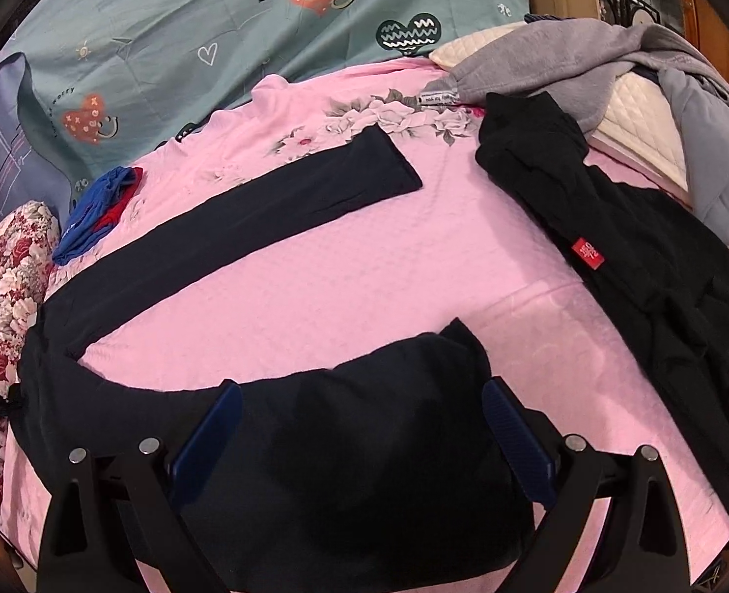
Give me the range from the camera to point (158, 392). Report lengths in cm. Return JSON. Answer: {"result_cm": 18.4}
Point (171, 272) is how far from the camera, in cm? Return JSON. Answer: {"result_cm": 25.7}
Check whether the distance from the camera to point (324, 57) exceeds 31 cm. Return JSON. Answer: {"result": true}
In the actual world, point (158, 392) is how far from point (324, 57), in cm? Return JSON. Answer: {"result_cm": 62.8}
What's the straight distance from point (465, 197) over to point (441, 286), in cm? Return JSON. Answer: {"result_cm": 10.0}
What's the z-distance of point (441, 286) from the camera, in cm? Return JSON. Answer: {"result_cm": 19.3}
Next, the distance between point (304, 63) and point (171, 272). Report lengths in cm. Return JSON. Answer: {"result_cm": 48.8}
